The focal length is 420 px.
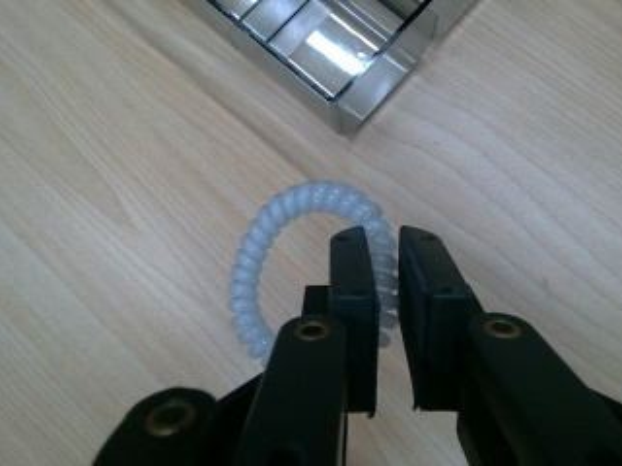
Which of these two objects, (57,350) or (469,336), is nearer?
(469,336)

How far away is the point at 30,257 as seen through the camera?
202 millimetres

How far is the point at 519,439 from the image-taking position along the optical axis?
0.159ft

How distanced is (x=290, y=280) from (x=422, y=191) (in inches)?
2.74

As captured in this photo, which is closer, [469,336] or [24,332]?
[469,336]

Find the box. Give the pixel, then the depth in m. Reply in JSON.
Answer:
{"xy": [345, 59], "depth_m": 0.197}

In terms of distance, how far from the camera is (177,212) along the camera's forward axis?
0.20m

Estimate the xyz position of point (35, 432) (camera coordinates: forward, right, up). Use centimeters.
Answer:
(18.9, -11.6, -8.5)

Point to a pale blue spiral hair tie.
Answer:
[257, 263]

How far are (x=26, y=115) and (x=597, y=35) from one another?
0.27 metres

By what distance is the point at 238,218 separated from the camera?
0.19 metres

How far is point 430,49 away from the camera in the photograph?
0.19m

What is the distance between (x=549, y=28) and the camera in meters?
0.18

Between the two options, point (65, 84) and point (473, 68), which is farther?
point (65, 84)

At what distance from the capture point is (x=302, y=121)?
195 mm

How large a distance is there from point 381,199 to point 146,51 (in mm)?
134

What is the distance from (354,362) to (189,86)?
17.2cm

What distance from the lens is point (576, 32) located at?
0.18 metres

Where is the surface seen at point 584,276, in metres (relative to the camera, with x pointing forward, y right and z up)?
(0.168, 0.115, -0.018)
